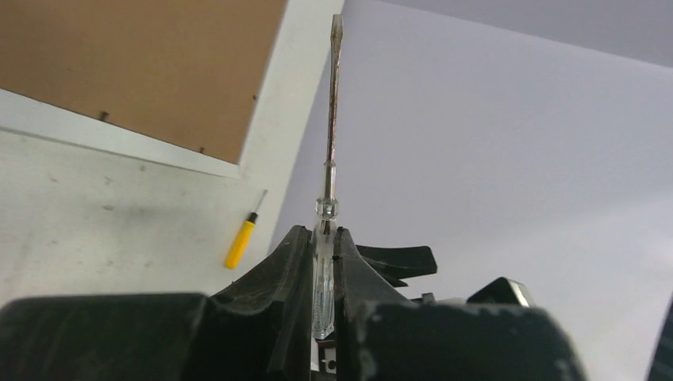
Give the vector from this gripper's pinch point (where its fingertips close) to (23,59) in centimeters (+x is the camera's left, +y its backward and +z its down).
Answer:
(14.8, -1.8, -8.4)

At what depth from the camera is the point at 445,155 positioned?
79.3 cm

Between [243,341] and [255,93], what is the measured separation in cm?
42.5

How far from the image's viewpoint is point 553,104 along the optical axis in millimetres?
774

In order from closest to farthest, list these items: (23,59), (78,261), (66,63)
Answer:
(23,59)
(66,63)
(78,261)

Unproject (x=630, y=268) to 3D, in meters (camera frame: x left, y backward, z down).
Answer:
(-0.642, -0.735, 0.160)

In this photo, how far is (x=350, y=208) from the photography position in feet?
2.64

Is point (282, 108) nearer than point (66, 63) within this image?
No

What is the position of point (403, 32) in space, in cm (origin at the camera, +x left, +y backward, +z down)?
(-16.8, -83.3, -39.6)

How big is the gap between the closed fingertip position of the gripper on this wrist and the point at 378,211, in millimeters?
658

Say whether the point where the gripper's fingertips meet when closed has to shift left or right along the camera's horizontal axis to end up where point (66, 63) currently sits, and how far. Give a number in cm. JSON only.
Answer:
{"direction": "left", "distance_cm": 14.3}

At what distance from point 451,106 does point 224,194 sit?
22.64 inches

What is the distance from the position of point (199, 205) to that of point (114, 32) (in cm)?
23.8

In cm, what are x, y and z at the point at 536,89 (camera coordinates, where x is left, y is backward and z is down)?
(-46.3, -78.2, -24.2)

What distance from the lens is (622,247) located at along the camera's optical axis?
73.9cm

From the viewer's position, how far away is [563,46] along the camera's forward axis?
78.2 centimetres

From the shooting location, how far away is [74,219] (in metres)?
0.25

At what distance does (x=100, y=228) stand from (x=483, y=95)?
0.79m

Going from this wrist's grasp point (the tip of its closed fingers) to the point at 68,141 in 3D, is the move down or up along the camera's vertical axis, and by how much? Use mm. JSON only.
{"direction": "up", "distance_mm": 48}

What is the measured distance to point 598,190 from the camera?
2.464 ft

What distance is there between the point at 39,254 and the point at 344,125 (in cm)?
67.0

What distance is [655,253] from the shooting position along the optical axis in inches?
28.87

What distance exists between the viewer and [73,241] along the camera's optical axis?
25.1cm

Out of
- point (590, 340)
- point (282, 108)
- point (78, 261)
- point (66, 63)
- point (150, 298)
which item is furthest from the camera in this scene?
point (590, 340)

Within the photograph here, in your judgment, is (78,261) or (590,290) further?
(590,290)

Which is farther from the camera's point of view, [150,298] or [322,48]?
[322,48]

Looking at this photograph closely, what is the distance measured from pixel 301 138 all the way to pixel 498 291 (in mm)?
589
